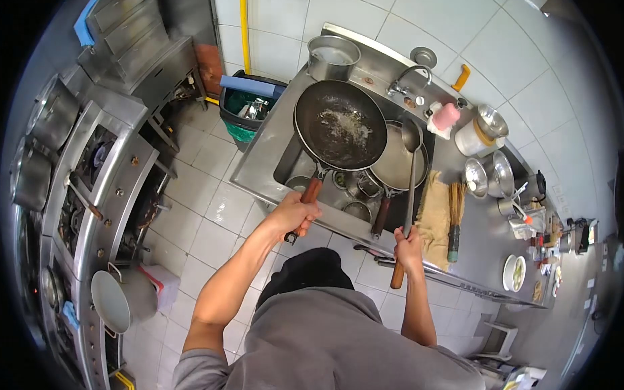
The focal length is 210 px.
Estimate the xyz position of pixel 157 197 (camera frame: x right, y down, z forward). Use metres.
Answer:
(-1.081, 0.019, 1.142)

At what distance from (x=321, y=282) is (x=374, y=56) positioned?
2.792 feet

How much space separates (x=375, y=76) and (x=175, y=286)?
1668 mm

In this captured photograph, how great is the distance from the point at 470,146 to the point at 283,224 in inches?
32.75

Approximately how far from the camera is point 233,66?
1034mm

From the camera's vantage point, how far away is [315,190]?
1.382 feet

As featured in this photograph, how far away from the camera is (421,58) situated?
23.07 inches

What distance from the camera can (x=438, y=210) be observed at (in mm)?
650

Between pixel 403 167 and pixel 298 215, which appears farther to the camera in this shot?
pixel 403 167

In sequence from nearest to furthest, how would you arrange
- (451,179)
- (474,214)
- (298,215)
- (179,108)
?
1. (298,215)
2. (451,179)
3. (474,214)
4. (179,108)

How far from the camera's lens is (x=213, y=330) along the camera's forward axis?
0.949 feet

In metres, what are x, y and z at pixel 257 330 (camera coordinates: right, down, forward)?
(-0.118, 0.289, 0.359)

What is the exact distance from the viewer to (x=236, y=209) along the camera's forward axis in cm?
137.3

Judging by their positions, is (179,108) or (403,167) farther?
(179,108)

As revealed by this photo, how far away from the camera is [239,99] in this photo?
112.6 cm

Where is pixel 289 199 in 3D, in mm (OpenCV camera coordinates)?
(-42, 8, 396)

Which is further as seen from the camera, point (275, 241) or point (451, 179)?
point (451, 179)

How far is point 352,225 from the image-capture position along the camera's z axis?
1.958ft

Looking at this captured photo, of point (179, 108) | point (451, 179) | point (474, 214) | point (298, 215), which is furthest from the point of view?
point (179, 108)

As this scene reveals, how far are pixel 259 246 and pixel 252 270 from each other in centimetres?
4.8

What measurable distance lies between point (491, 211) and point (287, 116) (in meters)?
1.045

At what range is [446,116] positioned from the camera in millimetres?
679

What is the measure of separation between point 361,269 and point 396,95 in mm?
1183
